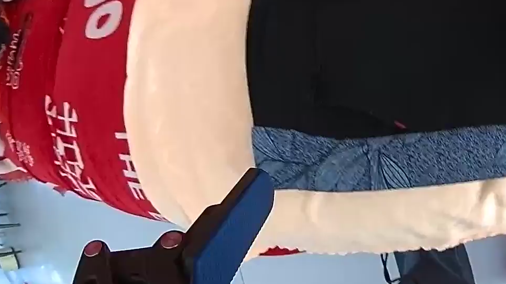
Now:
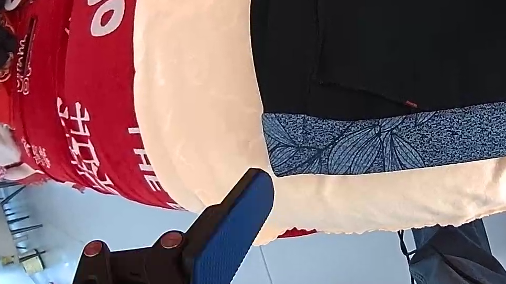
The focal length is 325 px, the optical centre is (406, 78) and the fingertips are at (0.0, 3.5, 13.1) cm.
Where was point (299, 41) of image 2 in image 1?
[293, 58]
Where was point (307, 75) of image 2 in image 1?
[302, 92]
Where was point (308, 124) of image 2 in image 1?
[297, 140]
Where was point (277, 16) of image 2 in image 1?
[274, 33]
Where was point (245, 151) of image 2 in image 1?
[233, 163]
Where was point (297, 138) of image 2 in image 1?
[285, 153]
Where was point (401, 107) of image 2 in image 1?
[389, 127]
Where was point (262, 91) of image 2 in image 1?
[253, 105]
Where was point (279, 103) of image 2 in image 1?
[270, 118]
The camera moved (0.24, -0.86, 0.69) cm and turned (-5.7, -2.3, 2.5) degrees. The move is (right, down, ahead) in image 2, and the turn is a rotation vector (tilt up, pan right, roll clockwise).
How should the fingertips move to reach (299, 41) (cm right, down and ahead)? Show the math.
Same point in image 1: (293, 58)
Lens distortion: too large to triangulate
Estimated depth ≈ 26.2 cm
Right of the camera ≈ -9.0 cm
Down from the camera ≈ -3.2 cm
From the fingertips = (right, down, depth) - fingertips = (-9.0, -3.2, 26.2) - (0.0, 3.5, 13.1) = (-9.0, -6.7, 13.1) cm
Between the fingers? no
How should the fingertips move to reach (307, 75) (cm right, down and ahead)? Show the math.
Same point in image 1: (302, 92)
Lens distortion: too large to triangulate
Estimated depth ≈ 25.7 cm
Right of the camera ≈ -8.1 cm
Down from the camera ≈ -0.3 cm
From the fingertips = (right, down, depth) - fingertips = (-8.1, -0.3, 25.7) - (0.0, 3.5, 13.1) = (-8.1, -3.8, 12.6) cm
Between the fingers? no
